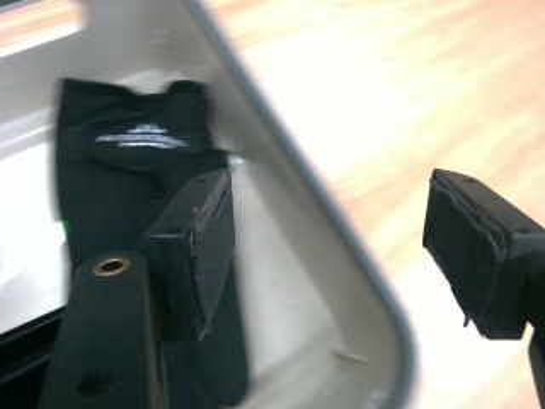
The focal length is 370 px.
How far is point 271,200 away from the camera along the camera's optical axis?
0.264 metres

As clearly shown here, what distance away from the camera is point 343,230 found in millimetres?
167

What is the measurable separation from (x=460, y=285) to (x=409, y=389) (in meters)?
0.087

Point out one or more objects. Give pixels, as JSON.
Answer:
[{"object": "black folded cloth", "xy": [145, 224]}]

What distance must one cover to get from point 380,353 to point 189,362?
112 mm

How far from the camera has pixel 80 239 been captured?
0.791ft

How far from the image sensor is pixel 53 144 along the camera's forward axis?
25.7cm

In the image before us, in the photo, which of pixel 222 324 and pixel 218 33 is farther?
pixel 222 324

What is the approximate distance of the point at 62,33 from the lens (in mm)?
225

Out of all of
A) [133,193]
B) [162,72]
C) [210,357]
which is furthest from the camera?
[162,72]

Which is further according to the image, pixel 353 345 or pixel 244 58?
pixel 244 58

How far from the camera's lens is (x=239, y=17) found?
311mm

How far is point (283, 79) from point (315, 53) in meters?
0.039

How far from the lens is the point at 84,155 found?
0.256m

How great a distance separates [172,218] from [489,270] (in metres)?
0.068

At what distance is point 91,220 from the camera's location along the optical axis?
0.804ft

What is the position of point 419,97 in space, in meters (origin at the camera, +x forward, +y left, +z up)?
(0.300, -0.124, 0.090)

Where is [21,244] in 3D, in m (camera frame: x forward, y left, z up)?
(0.239, 0.152, -0.024)
